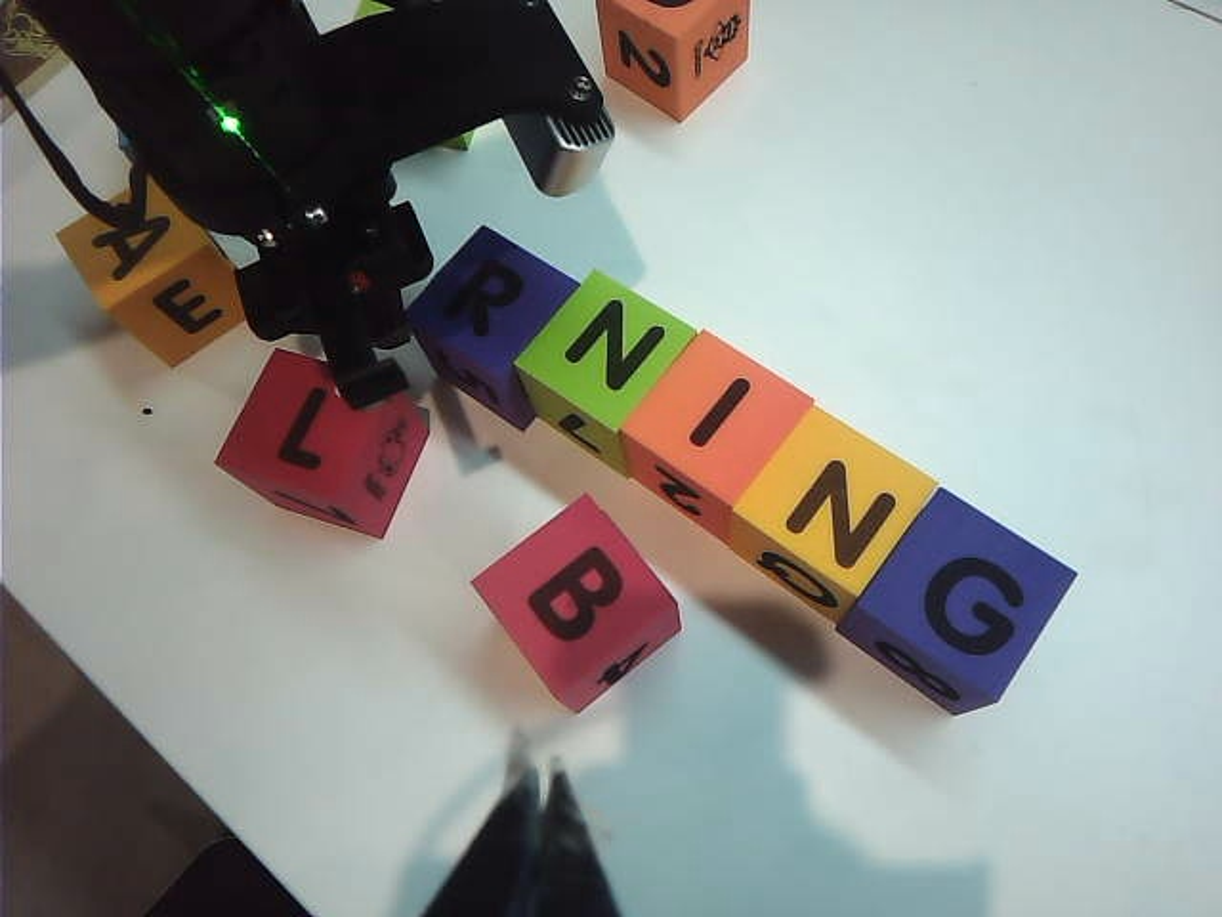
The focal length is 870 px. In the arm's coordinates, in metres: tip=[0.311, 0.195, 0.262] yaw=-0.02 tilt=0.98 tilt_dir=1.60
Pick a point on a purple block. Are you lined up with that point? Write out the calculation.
Purple block: pixel (965, 593)
Where the gripper would land if it went straight down: (651, 833)
Error right in the image ≈ 0.104 m
Error up in the image ≈ 0.072 m
Image right, in the arm's axes = (cos(yaw), sin(yaw)) = (cos(-0.02), sin(-0.02)) = (1.000, -0.020)
Image up, in the arm's axes = (-sin(yaw), cos(yaw)) = (0.020, 1.000)
Move = error right · image right + error up · image up = 0.104 · (1.000, -0.020) + 0.072 · (0.020, 1.000) = (0.105, 0.070) m
Goal = tip + move = (0.311, 0.195) + (0.105, 0.070) = (0.416, 0.265) m
Length of the move = √(0.105² + 0.070²) = 0.126 m
Lined up (within 0.02 m)? 0.126 ≥ 0.02, so no
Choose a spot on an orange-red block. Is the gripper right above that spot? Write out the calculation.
Orange-red block: pixel (329, 459)
Where the gripper would land if it went straight down: (651, 833)
Error right in the image ≈ -0.115 m
Error up in the image ≈ 0.122 m
Image right, in the arm's axes = (cos(yaw), sin(yaw)) = (cos(-0.02), sin(-0.02)) = (1.000, -0.020)
Image up, in the arm's axes = (-sin(yaw), cos(yaw)) = (0.020, 1.000)
Move = error right · image right + error up · image up = -0.115 · (1.000, -0.020) + 0.122 · (0.020, 1.000) = (-0.113, 0.124) m
Goal = tip + move = (0.311, 0.195) + (-0.113, 0.124) = (0.198, 0.319) m
Length of the move = √((-0.113)² + 0.124²) = 0.168 m
Lined up (within 0.02 m)? 0.168 ≥ 0.02, so no
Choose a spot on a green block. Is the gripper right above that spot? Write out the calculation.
Green block: pixel (608, 344)
Where the gripper would land if it went straight down: (651, 833)
Error right in the image ≈ -0.013 m
Error up in the image ≈ 0.166 m
Image right, in the arm's axes = (cos(yaw), sin(yaw)) = (cos(-0.02), sin(-0.02)) = (1.000, -0.020)
Image up, in the arm's axes = (-sin(yaw), cos(yaw)) = (0.020, 1.000)
Move = error right · image right + error up · image up = -0.013 · (1.000, -0.020) + 0.166 · (0.020, 1.000) = (-0.010, 0.166) m
Goal = tip + move = (0.311, 0.195) + (-0.010, 0.166) = (0.301, 0.361) m
Length of the move = √((-0.010)² + 0.166²) = 0.166 m
Lined up (within 0.02 m)? 0.166 ≥ 0.02, so no
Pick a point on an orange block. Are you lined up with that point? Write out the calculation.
Orange block: pixel (711, 425)
Where the gripper would land if it went straight down: (651, 833)
Error right in the image ≈ 0.024 m
Error up in the image ≈ 0.133 m
Image right, in the arm's axes = (cos(yaw), sin(yaw)) = (cos(-0.02), sin(-0.02)) = (1.000, -0.020)
Image up, in the arm's axes = (-sin(yaw), cos(yaw)) = (0.020, 1.000)
Move = error right · image right + error up · image up = 0.024 · (1.000, -0.020) + 0.133 · (0.020, 1.000) = (0.027, 0.133) m
Goal = tip + move = (0.311, 0.195) + (0.027, 0.133) = (0.338, 0.328) m
Length of the move = √(0.027² + 0.133²) = 0.136 m
Lined up (within 0.02 m)? 0.136 ≥ 0.02, so no
